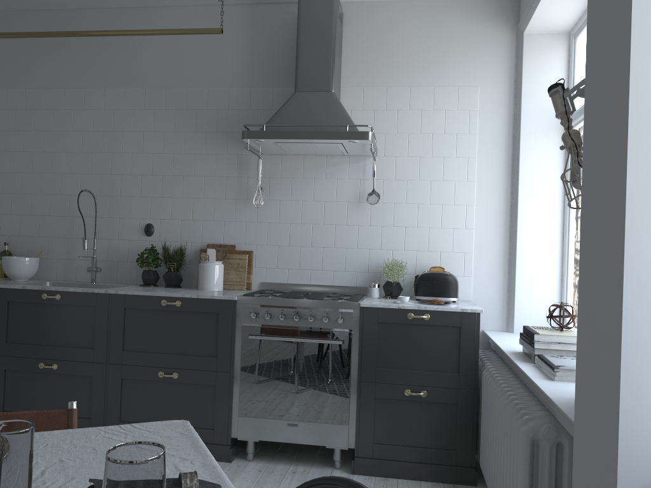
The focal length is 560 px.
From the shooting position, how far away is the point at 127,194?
14.1ft

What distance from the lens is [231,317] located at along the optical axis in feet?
11.6

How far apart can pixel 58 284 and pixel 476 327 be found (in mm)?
3014

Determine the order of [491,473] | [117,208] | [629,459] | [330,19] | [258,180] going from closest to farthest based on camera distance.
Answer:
[629,459]
[491,473]
[330,19]
[258,180]
[117,208]

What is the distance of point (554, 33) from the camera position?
379 cm

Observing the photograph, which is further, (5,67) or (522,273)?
(5,67)

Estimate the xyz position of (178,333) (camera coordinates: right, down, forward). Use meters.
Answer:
(-0.94, 0.57, 3.60)

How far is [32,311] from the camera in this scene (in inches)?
147

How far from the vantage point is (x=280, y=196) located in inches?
163

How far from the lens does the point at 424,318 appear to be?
336cm

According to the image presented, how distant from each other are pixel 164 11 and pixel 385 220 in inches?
91.2

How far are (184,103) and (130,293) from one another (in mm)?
1523

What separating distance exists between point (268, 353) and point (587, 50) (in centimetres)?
258

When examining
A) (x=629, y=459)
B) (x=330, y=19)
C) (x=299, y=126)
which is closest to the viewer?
(x=629, y=459)

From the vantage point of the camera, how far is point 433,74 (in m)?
3.99

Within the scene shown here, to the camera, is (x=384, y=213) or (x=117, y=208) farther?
(x=117, y=208)

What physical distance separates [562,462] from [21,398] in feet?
10.9

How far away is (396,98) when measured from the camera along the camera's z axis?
13.2 feet

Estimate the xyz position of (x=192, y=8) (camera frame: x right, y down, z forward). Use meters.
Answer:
(-1.00, -1.78, 4.27)

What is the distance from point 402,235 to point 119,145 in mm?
2258

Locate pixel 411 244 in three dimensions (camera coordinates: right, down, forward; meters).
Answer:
(0.61, 0.00, 3.99)

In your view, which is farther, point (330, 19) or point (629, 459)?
point (330, 19)

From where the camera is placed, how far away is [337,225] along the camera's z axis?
4071 mm
